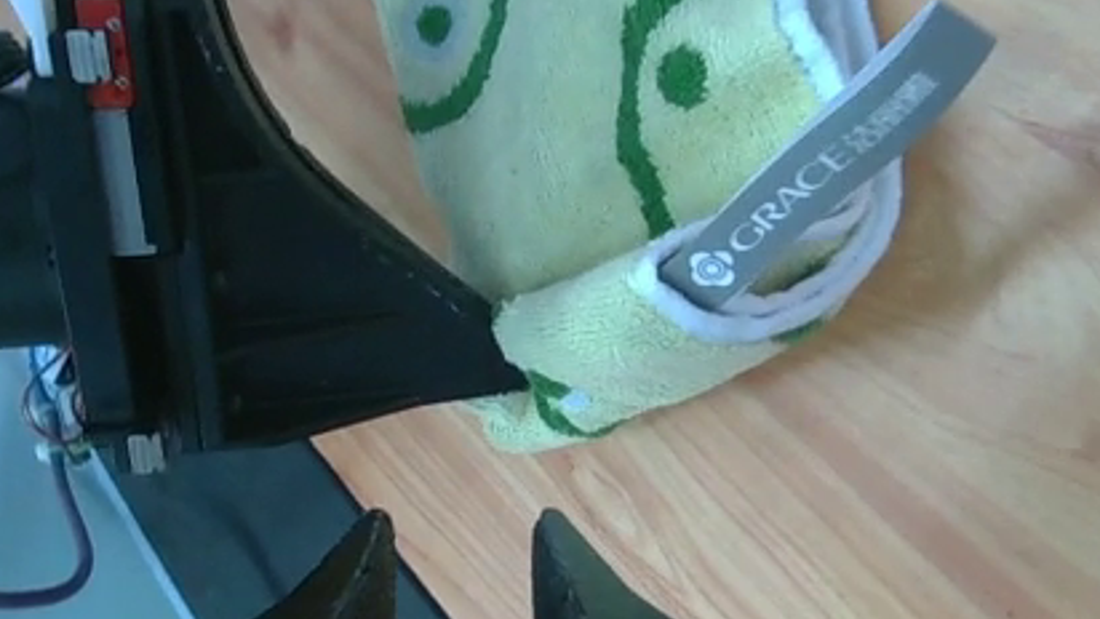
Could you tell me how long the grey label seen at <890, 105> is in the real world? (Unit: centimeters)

6.5

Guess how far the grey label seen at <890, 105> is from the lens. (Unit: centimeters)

15.5

